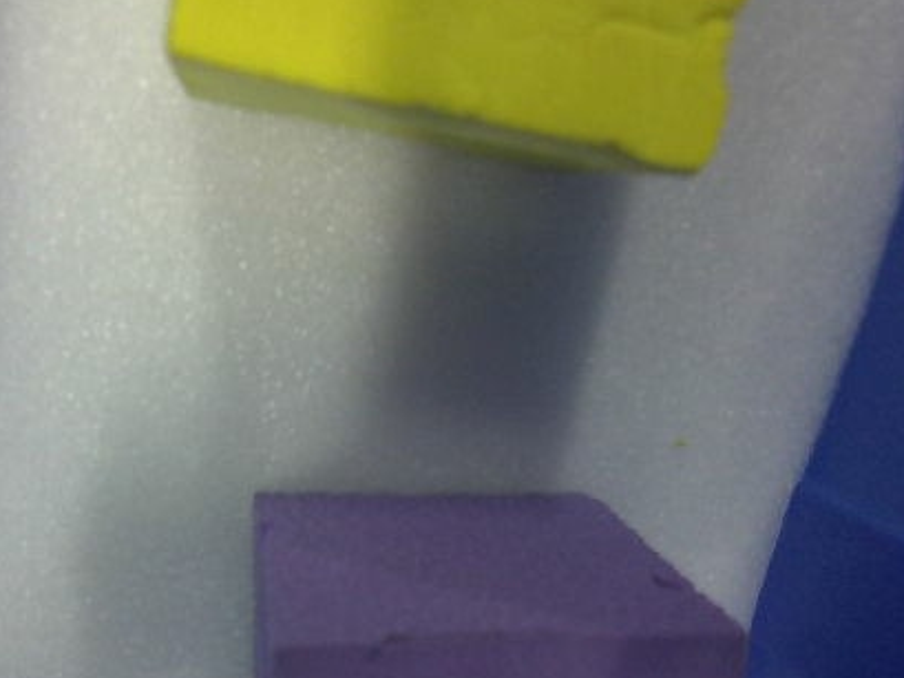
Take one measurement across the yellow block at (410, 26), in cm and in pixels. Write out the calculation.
Physical span ≈ 6.0 cm
Opposite edges: (169, 26), (732, 26)
Span in pixels = 732 − 169 = 563 px
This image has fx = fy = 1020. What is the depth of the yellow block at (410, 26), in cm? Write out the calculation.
Depth = focal length × physical span ÷ span in pixels = 1020 × 6.0 ÷ 563 = 10.9 cm
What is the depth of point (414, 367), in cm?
17.7
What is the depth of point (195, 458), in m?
0.18
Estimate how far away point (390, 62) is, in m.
0.11
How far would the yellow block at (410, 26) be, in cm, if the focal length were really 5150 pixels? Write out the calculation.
Depth = focal length × physical span ÷ span in pixels = 5150 × 6.0 ÷ 563 = 54.9 cm
